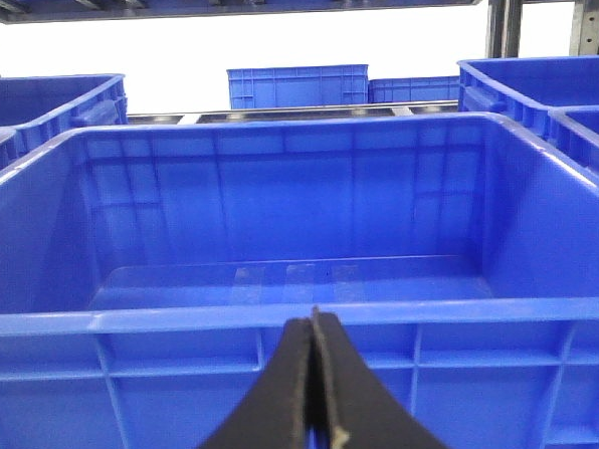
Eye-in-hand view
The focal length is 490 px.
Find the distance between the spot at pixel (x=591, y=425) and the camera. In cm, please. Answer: About 23.6 cm.
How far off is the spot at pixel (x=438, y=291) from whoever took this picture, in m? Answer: Maybe 0.495 m.
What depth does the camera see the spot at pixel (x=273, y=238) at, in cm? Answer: Estimated at 54.1 cm.
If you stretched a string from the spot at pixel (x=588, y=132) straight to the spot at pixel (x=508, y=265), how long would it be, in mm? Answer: About 131 mm, straight-line.
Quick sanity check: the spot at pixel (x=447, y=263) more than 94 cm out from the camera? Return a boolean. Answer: false
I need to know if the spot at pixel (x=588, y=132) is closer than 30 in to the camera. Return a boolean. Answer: true
